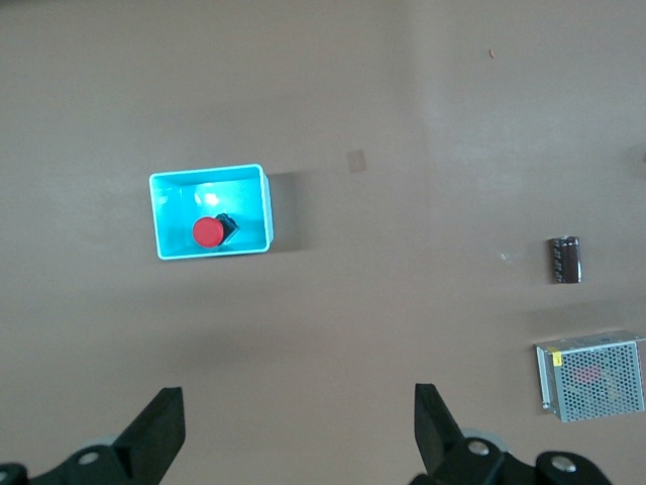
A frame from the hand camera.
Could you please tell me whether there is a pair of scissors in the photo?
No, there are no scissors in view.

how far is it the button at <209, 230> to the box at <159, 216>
74 mm

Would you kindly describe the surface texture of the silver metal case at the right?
Its metal surface is perforated with many small holes.

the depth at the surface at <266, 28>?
535 mm

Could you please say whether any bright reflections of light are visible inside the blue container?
Yes, there are bright white reflections on the inside of the blue container.

